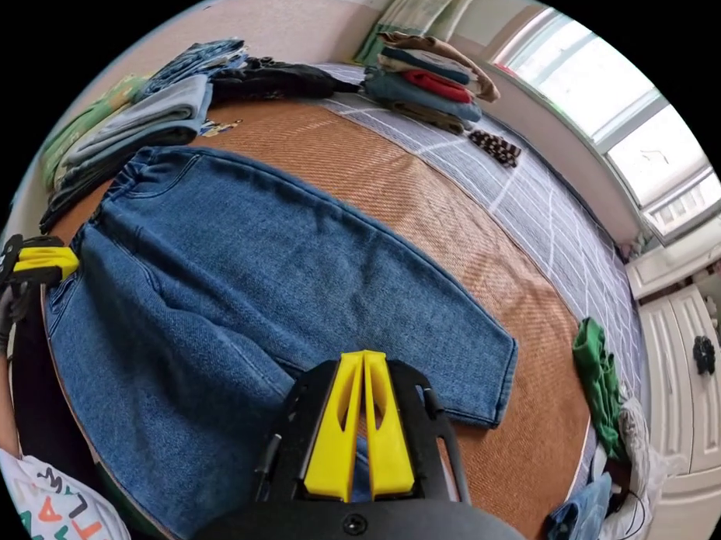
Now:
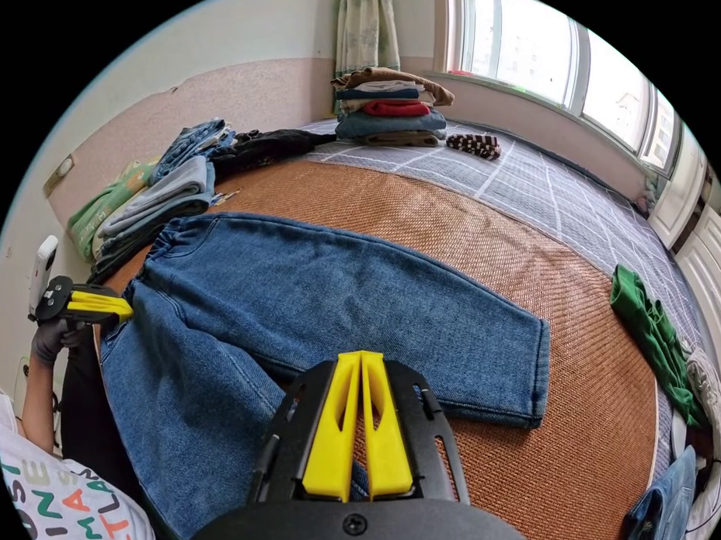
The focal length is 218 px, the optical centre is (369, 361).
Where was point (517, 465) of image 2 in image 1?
[480, 473]
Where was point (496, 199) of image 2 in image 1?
[506, 219]
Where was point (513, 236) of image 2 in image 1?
[514, 266]
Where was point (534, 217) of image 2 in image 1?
[533, 247]
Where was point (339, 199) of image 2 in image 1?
[359, 171]
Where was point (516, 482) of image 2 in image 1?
[478, 485]
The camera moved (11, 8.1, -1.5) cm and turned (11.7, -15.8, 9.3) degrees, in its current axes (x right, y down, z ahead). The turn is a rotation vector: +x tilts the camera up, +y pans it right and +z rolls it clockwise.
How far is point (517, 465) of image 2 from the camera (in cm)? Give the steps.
Same point in image 1: (480, 473)
Lens distortion: too large to triangulate
Estimated depth ≈ 23.2 cm
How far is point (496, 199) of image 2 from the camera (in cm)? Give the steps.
Same point in image 1: (506, 219)
Lens distortion: too large to triangulate
Estimated depth ≈ 51.2 cm
